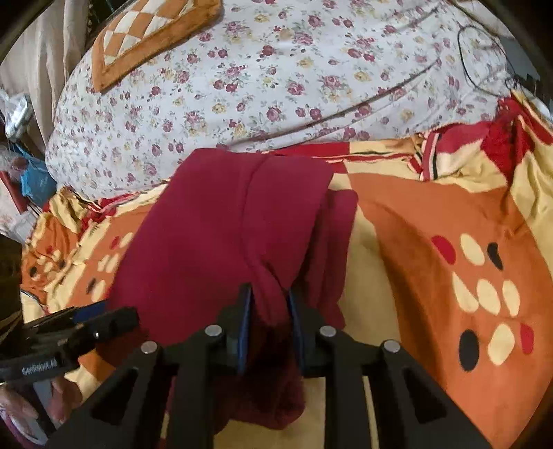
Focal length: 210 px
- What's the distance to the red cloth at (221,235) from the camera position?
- approx. 153 mm
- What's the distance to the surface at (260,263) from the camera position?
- approx. 129 mm
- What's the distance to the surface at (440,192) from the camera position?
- approx. 189 mm
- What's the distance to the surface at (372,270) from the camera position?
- approx. 153 mm
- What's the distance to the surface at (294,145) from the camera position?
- approx. 334 mm
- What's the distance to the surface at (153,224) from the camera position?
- approx. 179 mm
